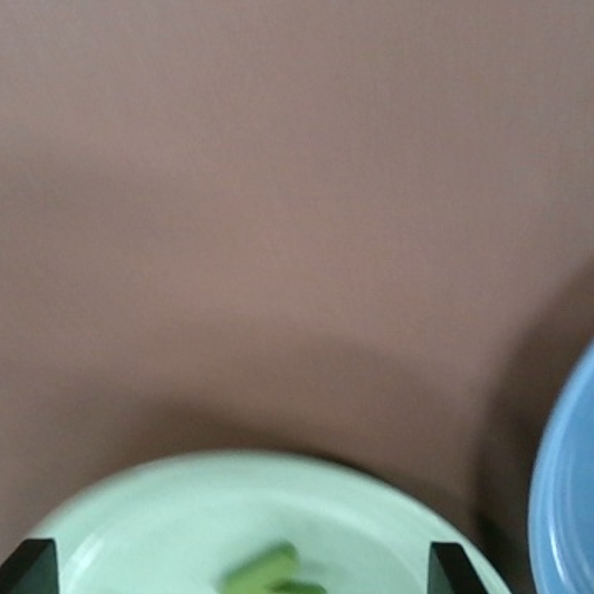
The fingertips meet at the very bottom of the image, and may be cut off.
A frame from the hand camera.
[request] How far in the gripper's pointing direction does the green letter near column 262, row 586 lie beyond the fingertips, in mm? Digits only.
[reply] 66
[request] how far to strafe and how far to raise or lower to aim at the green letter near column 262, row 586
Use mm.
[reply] right 3, then down 35
